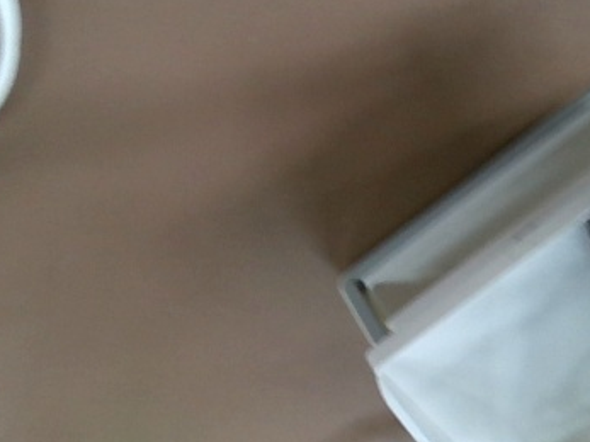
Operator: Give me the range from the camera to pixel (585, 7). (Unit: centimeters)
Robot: 47.4
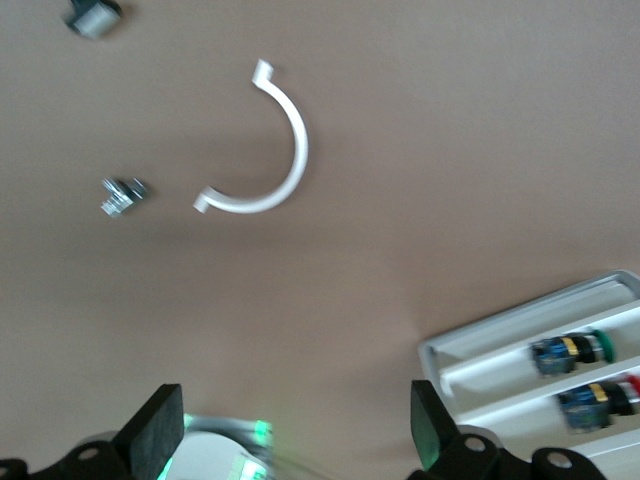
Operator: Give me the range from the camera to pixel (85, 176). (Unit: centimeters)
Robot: 49.8
